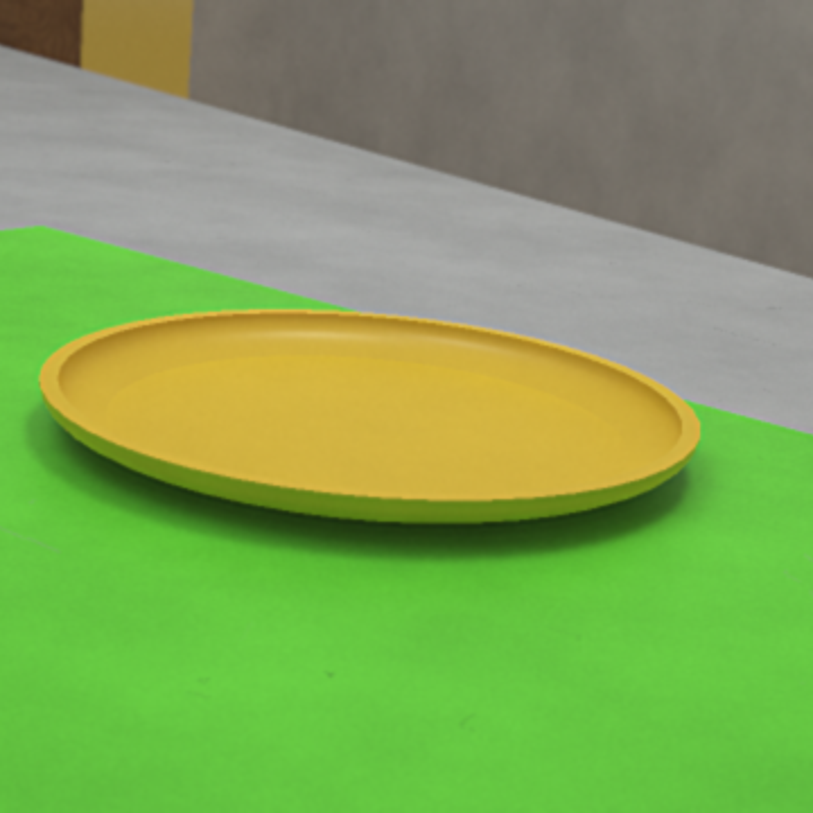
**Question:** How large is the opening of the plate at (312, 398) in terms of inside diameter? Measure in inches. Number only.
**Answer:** 5.2

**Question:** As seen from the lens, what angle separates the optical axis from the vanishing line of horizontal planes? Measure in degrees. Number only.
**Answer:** 16

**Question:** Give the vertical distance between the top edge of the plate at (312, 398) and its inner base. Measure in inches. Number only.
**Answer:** 0.3

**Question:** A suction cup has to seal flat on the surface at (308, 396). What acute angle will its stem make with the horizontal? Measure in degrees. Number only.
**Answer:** 90

